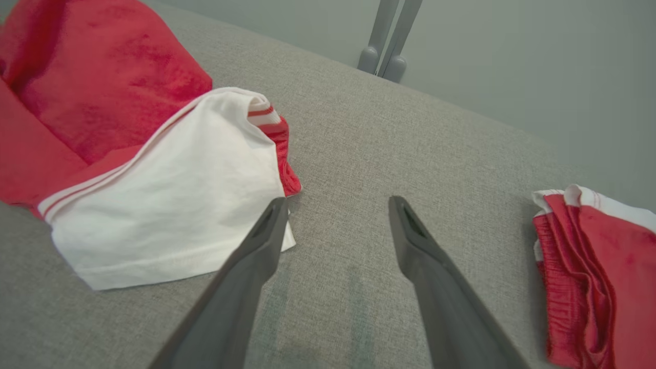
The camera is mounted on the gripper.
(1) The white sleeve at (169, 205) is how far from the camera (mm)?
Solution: Approx. 144mm.
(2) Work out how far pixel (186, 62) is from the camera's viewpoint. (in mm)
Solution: Approx. 201mm.
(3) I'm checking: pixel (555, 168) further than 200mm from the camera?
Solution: Yes.
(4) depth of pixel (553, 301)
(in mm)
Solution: Approx. 169mm.
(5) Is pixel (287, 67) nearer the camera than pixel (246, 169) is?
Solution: No.
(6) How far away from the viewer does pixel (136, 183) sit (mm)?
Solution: Approx. 138mm.
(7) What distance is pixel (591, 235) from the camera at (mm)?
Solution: Approx. 174mm.
